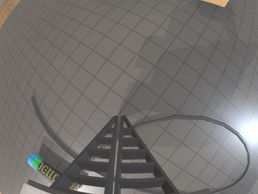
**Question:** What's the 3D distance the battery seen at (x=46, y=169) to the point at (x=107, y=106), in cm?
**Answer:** Roughly 9.8 centimeters

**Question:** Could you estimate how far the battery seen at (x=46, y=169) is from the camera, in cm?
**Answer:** Roughly 9.7 centimeters

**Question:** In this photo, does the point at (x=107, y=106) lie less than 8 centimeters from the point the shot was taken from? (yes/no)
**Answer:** No

